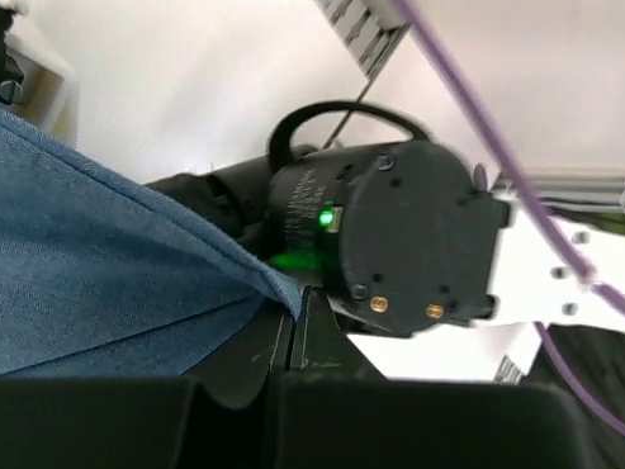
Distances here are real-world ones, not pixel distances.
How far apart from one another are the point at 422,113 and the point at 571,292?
1.436 feet

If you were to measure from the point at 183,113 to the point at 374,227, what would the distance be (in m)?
0.350

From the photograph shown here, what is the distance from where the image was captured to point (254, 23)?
18.98 inches

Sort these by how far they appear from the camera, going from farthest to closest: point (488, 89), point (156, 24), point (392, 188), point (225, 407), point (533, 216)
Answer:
point (488, 89), point (156, 24), point (533, 216), point (392, 188), point (225, 407)

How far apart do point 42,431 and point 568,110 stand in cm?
66.0

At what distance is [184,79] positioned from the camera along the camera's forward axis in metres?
0.446

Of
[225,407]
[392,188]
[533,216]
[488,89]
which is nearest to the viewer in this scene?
[225,407]

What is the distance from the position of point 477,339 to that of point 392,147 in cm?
69.4

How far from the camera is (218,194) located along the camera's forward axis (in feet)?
0.651

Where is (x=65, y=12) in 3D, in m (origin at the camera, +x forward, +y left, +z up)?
(0.382, 0.190, 0.171)

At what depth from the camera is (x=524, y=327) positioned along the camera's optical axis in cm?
85.7

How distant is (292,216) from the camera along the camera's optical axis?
165 mm

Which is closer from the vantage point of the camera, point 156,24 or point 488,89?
point 156,24

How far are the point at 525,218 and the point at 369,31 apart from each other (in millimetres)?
424

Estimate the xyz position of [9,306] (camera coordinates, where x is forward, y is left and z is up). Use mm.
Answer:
(144, 88, -21)

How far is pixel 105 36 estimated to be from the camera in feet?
1.318

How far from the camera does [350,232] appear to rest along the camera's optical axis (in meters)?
0.139

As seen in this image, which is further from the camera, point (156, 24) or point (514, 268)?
point (156, 24)

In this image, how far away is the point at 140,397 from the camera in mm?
33

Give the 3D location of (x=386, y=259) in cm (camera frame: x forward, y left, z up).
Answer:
(14.6, -2.2, -0.7)

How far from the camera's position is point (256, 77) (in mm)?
490

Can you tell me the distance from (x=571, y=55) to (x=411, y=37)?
0.603ft
